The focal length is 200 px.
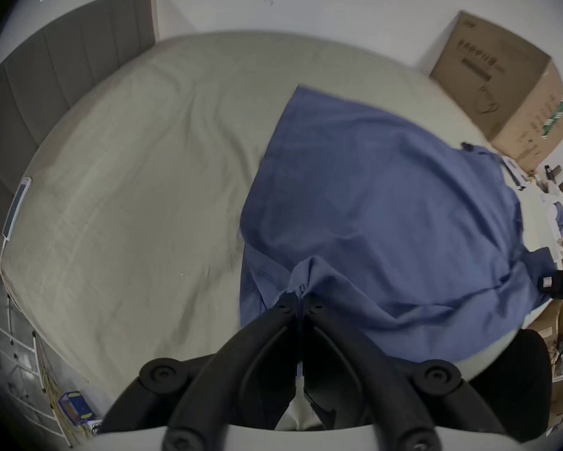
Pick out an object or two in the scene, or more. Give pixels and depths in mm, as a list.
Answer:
- bed (141,167): 208 mm
- blue shirt (383,202): 209 mm

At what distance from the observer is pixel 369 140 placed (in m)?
0.251

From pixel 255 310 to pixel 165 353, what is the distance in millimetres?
95

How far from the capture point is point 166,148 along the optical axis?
223mm

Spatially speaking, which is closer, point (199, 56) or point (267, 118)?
point (267, 118)

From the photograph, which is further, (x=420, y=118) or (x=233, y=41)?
(x=233, y=41)

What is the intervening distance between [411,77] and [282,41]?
510 mm

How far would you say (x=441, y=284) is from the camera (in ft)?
0.543

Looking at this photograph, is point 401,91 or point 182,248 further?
point 401,91

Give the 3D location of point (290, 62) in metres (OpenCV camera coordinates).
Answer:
(0.011, -0.399, 0.374)

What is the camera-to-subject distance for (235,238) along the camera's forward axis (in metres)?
0.182

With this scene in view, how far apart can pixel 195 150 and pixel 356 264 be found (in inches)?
9.02

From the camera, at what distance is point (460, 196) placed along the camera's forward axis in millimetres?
223

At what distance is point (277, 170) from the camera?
0.716 ft

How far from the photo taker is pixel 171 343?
0.449ft

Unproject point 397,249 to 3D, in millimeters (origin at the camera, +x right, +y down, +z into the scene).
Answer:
(122, 27, 185)

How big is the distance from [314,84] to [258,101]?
140 mm

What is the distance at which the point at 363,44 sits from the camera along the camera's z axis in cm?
62.8
